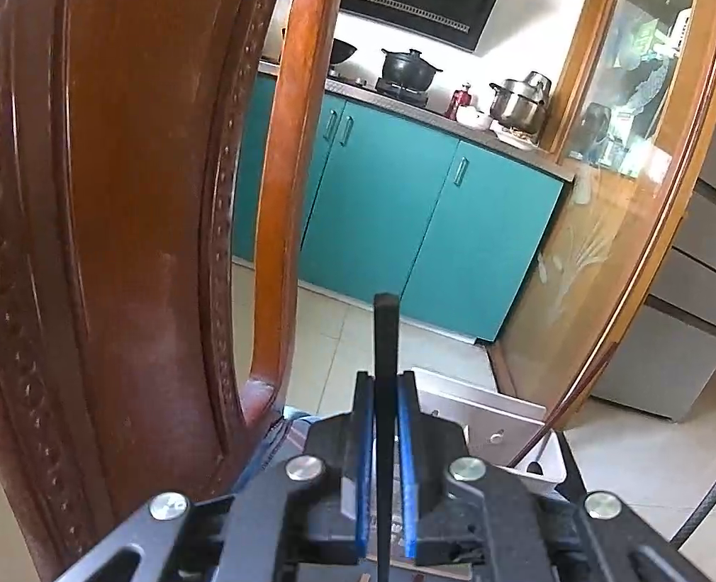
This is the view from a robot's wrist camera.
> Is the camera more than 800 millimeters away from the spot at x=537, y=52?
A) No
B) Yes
B
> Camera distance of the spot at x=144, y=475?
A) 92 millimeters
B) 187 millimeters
B
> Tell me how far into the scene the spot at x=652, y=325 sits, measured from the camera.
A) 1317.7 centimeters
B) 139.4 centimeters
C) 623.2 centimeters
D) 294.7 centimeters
B
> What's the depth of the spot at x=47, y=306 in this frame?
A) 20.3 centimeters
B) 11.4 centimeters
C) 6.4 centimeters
B
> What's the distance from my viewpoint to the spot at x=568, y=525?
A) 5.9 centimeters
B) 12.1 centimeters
A
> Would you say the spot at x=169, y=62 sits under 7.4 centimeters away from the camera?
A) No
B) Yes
A
